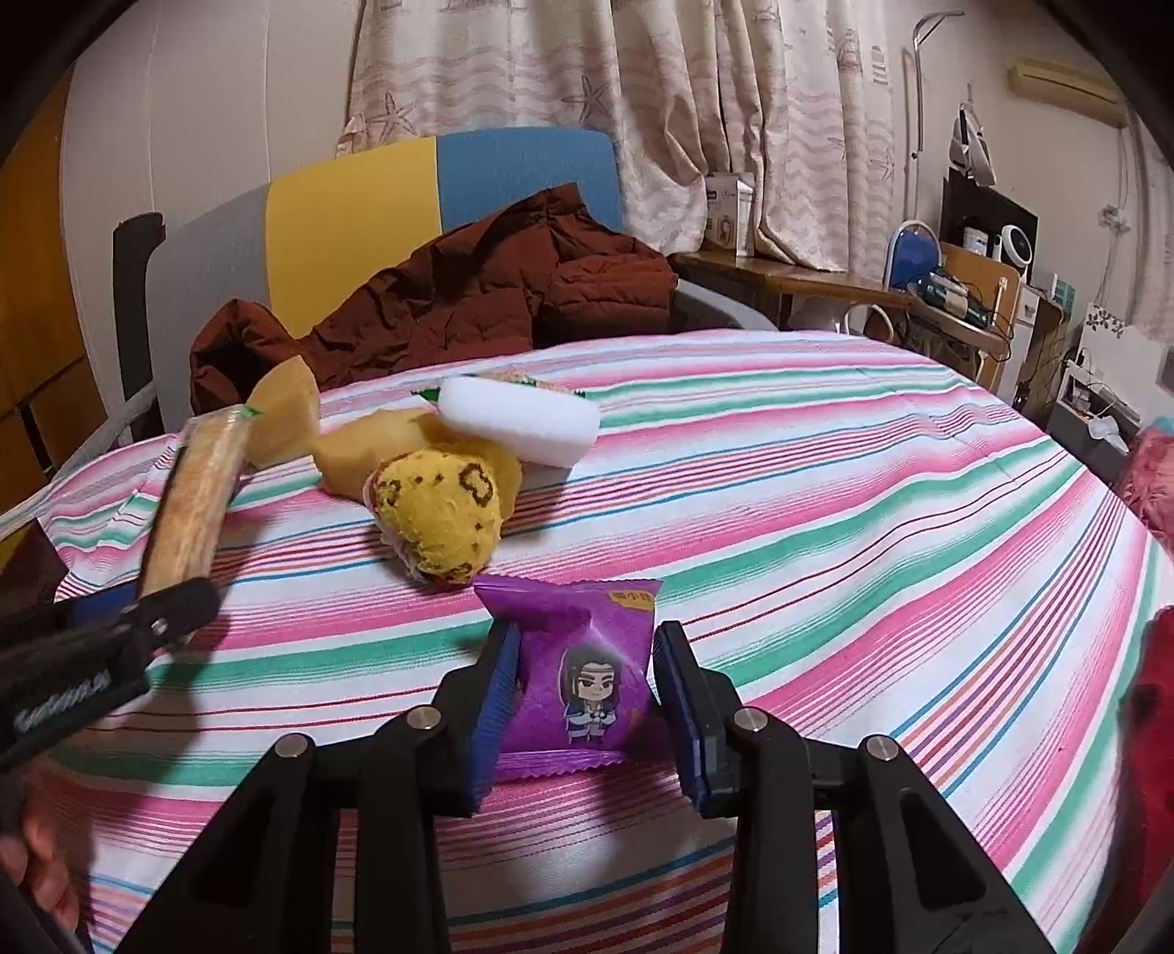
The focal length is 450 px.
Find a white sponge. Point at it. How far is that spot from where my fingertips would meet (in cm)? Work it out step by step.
Where the fingertips would meet: pixel (587, 638), depth: about 12.9 cm
White sponge: pixel (517, 425), depth: about 15.4 cm
Forward = object depth - fingertip depth = 15.4 - 12.9 = 2.5 cm
Right of the fingertips: about -2.4 cm
Down from the fingertips: about -6.7 cm
Distance = sqrt(forward^2 + right^2 + down^2) = sqrt(2.5^2 + (-2.4)^2 + (-6.7)^2) = 7.5 cm
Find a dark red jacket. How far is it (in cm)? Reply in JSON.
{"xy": [456, 293], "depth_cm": 75.7}
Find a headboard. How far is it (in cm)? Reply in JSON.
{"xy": [439, 183], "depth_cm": 68.8}
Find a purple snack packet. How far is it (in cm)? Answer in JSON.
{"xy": [579, 660], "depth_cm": 10.1}
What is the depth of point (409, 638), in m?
0.155
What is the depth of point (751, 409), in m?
0.297
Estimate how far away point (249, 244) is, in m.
0.616
